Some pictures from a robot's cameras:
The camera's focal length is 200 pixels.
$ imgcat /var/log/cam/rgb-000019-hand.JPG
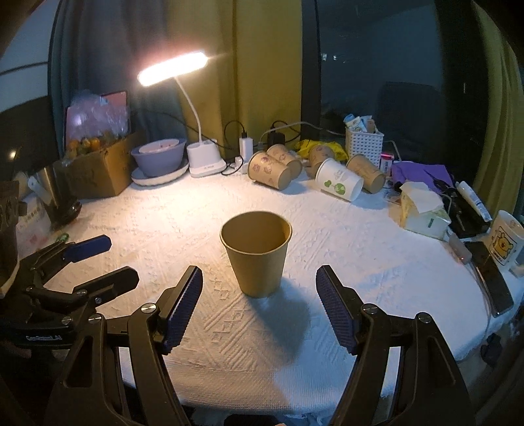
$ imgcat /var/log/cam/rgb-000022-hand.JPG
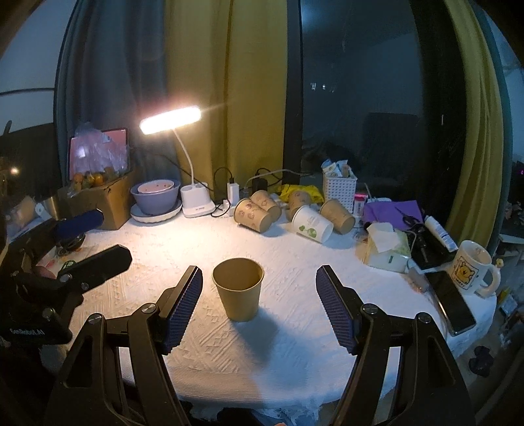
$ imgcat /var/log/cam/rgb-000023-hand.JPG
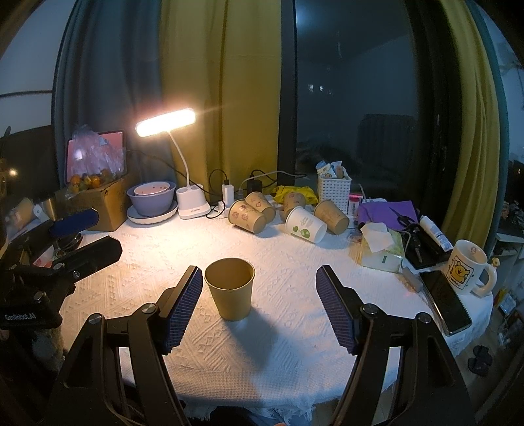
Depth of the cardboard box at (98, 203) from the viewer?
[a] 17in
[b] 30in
a
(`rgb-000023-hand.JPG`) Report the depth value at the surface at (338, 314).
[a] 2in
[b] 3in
b
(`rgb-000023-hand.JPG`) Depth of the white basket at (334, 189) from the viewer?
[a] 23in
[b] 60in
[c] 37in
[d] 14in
a
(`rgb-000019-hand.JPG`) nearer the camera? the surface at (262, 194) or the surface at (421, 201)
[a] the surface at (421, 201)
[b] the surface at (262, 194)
a
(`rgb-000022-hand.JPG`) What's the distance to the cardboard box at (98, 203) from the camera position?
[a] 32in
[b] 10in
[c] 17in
c
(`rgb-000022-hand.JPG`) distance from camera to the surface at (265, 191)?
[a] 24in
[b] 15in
a
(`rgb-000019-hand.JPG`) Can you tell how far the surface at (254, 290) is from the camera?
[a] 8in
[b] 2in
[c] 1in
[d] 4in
a
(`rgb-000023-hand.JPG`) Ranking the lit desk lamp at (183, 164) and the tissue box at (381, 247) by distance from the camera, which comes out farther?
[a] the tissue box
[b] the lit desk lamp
b
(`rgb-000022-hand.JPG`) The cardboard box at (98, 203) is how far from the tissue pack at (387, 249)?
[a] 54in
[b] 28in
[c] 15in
b
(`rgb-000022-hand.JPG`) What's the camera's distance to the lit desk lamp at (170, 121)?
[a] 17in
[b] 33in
a
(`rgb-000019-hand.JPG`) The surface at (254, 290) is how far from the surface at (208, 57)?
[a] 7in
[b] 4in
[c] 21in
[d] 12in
c
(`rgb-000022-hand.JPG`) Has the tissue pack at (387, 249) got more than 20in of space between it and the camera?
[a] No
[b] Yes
a
